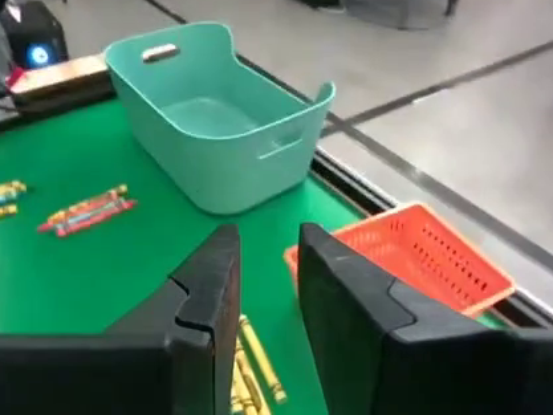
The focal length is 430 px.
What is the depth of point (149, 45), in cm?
58.9
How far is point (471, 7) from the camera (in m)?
3.593
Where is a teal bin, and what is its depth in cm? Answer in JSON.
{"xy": [245, 162], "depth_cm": 41.9}
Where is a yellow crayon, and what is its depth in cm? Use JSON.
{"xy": [1, 211], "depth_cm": 48.5}
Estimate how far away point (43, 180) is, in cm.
53.1
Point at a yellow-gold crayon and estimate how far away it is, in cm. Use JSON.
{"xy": [248, 333], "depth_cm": 36.0}
